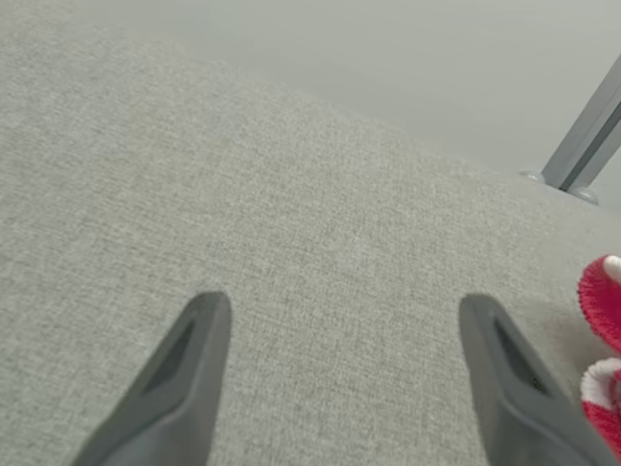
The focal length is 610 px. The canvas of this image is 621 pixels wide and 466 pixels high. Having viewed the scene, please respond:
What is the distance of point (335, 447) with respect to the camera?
169 mm

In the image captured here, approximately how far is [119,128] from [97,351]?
119mm

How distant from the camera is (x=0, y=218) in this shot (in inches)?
7.96

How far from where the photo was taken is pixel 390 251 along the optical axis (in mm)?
248

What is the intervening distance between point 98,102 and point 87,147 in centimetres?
3.8

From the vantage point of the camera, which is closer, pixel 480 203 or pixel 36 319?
pixel 36 319

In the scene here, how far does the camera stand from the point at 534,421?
7.4 centimetres

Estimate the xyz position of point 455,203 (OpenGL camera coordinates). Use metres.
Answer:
(0.074, 0.015, -0.303)

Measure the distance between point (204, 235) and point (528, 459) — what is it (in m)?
0.166

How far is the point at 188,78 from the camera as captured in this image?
0.320m

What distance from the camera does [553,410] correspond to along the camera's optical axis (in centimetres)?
7.5

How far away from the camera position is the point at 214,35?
25.81 inches

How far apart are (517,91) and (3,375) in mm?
577

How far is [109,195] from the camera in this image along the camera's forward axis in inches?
8.90

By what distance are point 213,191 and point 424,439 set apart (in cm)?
12.6

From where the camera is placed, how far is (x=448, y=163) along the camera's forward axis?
0.340 m

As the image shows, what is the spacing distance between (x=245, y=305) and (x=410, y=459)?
2.82 inches

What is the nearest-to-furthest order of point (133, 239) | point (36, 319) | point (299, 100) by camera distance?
point (36, 319), point (133, 239), point (299, 100)

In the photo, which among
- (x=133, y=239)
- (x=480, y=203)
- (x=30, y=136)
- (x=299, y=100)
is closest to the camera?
(x=133, y=239)

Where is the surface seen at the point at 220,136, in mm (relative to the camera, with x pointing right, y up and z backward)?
(-39, 44, -283)

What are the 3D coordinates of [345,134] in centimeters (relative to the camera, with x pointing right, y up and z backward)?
(2.0, 5.2, -32.6)

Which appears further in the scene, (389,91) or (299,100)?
(389,91)

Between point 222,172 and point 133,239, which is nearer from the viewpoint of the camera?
point 133,239
